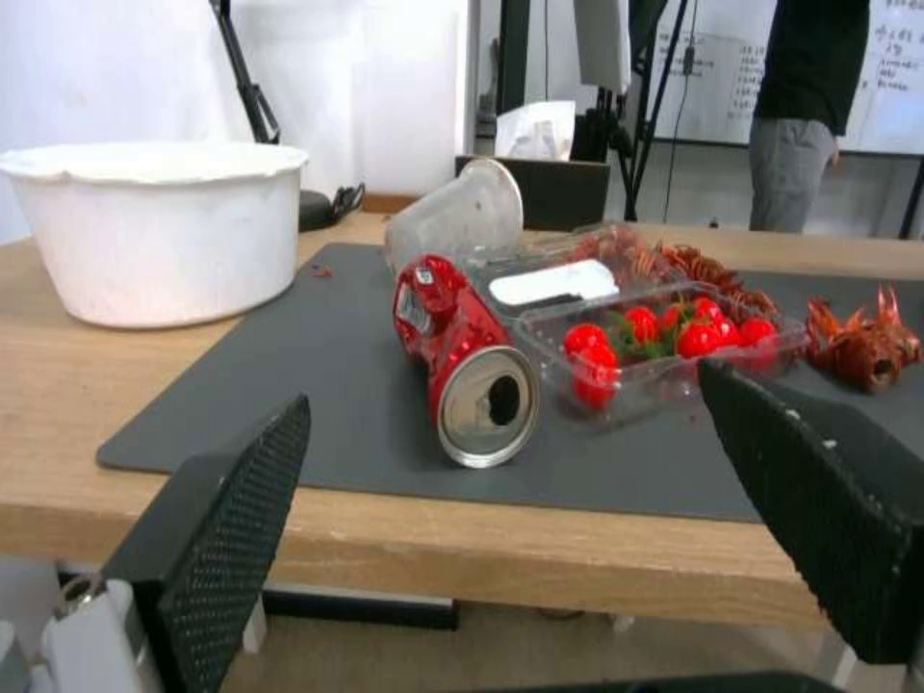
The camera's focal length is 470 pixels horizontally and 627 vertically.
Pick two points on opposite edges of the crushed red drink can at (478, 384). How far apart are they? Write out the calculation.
Physical size ≈ 13.2 cm
Edges: (428, 255), (508, 459)
Apparent size = √((508 − 428)² + (459 − 255)²) = 219 px
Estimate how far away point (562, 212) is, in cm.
71.4
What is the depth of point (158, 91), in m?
0.792
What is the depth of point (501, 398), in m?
0.238
